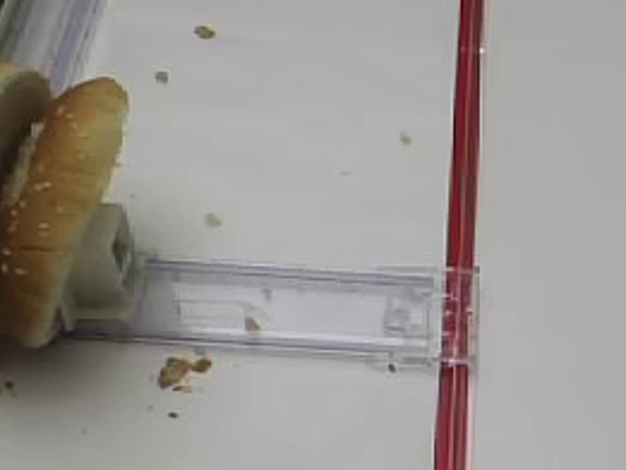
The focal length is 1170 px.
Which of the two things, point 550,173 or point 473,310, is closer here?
point 473,310

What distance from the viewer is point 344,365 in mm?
397

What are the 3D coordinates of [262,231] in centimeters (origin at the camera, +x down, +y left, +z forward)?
(-0.1, 1.8, 43.5)

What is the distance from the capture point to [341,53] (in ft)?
1.616

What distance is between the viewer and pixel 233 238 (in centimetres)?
43.3

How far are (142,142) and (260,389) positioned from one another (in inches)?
4.80

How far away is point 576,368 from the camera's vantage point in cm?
39.3

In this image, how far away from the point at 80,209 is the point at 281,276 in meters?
0.096

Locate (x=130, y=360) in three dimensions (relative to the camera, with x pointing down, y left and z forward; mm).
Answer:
(42, 60, 402)

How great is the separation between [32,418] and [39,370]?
0.059 feet

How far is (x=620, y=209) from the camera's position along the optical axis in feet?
1.427

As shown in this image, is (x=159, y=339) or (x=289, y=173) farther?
(x=289, y=173)

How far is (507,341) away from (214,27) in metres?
0.195

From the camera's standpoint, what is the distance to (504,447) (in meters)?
0.375

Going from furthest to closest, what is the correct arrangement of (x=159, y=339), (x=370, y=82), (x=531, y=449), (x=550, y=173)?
1. (x=370, y=82)
2. (x=550, y=173)
3. (x=159, y=339)
4. (x=531, y=449)

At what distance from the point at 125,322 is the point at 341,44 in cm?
15.8

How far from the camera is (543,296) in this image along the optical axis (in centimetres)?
41.2

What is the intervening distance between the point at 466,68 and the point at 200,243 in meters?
0.137

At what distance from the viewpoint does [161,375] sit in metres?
0.398

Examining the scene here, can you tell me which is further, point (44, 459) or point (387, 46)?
point (387, 46)

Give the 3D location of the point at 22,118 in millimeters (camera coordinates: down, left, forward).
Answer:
(-35, 86, 367)

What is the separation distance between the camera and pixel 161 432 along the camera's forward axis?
0.385 m

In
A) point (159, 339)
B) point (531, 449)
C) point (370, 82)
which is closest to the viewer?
point (531, 449)
